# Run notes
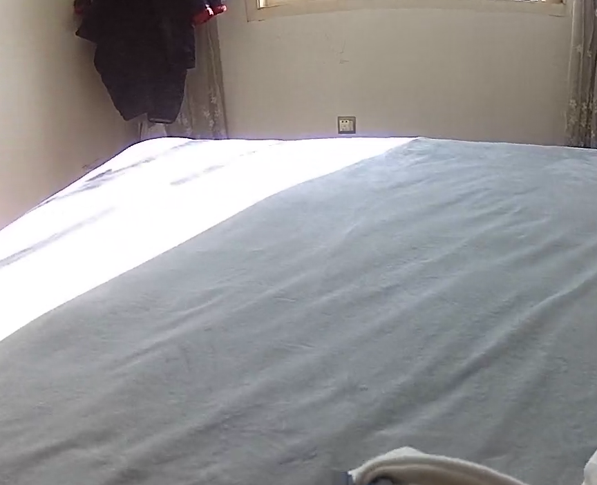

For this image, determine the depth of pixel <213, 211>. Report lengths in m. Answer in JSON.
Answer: {"value_m": 0.914}
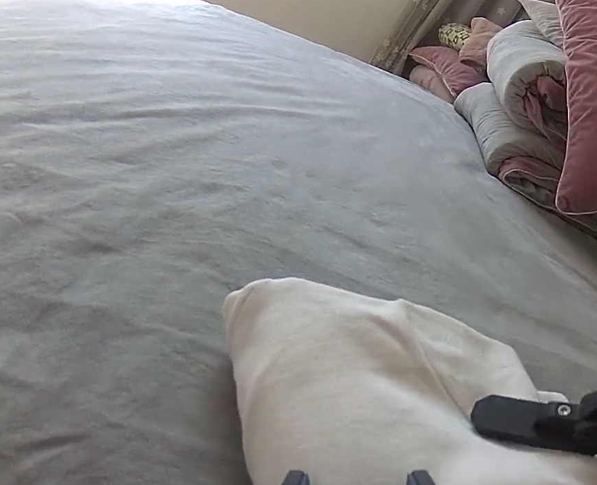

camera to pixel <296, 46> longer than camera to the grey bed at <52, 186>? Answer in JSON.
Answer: {"value": true}
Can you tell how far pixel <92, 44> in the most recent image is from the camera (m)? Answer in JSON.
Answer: {"value_m": 0.602}
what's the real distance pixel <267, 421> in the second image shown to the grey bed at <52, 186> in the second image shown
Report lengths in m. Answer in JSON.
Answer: {"value_m": 0.226}
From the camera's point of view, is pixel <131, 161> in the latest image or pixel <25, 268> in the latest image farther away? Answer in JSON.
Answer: {"value": "pixel <131, 161> in the latest image"}
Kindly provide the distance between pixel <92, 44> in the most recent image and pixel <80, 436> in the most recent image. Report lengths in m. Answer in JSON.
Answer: {"value_m": 0.575}
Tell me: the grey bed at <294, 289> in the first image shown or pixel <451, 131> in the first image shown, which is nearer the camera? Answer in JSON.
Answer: {"value": "grey bed at <294, 289> in the first image shown"}
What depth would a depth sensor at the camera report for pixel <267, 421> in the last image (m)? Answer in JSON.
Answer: {"value_m": 0.168}
